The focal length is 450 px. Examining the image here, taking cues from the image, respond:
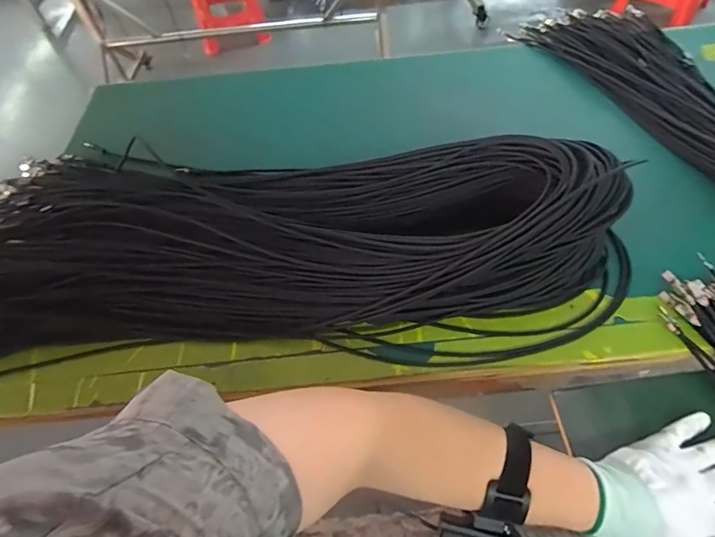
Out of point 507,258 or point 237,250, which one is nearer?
point 507,258

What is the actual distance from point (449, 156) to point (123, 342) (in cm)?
42.7

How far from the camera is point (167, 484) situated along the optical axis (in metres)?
0.218

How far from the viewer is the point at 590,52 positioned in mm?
724

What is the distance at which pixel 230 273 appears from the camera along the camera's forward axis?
0.515 metres

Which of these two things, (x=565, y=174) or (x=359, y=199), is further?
(x=359, y=199)

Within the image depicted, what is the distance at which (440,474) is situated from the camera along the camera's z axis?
350 millimetres

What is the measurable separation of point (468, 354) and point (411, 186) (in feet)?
0.669

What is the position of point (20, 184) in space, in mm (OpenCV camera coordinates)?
(-427, -108, 602)

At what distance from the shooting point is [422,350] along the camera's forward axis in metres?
0.482

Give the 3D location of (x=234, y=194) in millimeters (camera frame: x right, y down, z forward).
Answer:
(-154, -95, 582)

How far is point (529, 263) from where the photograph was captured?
0.441 meters

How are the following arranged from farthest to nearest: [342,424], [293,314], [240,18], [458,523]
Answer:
[240,18]
[293,314]
[458,523]
[342,424]

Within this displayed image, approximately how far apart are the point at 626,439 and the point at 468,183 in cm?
30.7

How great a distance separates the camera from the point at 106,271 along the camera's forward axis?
0.526m

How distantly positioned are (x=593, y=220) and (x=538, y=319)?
0.405 ft

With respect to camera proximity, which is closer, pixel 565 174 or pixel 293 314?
pixel 565 174

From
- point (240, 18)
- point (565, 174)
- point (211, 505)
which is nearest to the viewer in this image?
point (211, 505)

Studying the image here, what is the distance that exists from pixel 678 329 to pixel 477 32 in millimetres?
2153

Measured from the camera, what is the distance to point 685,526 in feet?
1.163

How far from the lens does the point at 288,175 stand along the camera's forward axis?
585 mm

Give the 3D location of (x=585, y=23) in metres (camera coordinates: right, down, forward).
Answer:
(0.417, -0.446, 0.781)

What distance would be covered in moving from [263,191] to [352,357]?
23.7cm
